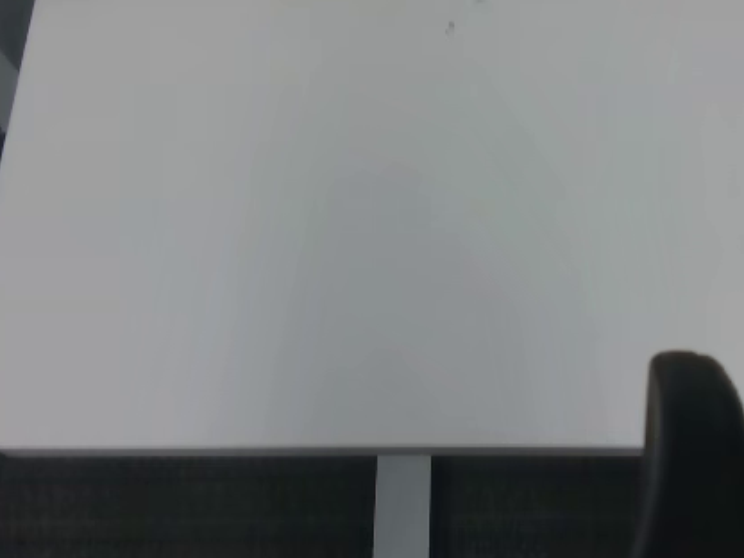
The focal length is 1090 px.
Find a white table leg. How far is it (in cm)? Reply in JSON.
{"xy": [401, 553], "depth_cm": 126.6}
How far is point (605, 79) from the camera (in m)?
0.556
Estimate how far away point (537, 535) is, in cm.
128.4
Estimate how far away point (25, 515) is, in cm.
131.9
